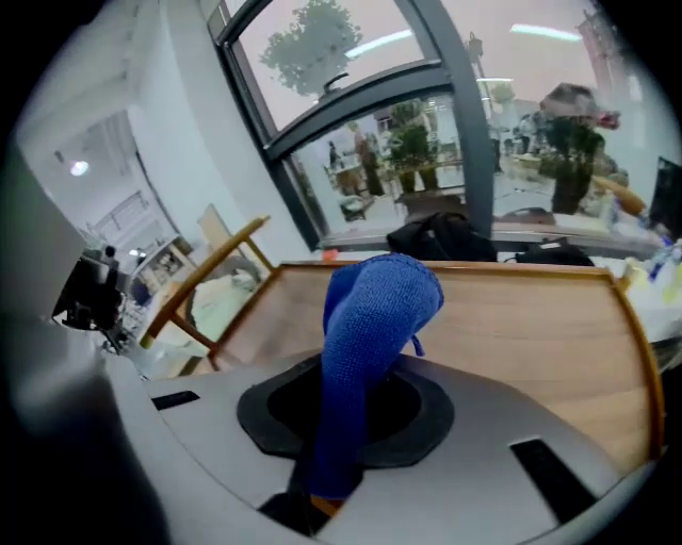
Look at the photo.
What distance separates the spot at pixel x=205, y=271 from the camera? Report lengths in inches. 10.4 inches
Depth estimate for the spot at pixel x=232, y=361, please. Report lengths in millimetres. 234 millimetres
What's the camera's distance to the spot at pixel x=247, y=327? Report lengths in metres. 0.290 metres
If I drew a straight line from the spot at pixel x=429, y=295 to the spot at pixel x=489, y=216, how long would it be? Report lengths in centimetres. 60.8 centimetres
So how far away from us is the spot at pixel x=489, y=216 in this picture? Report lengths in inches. 17.2 inches
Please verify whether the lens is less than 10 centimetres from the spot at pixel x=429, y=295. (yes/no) yes
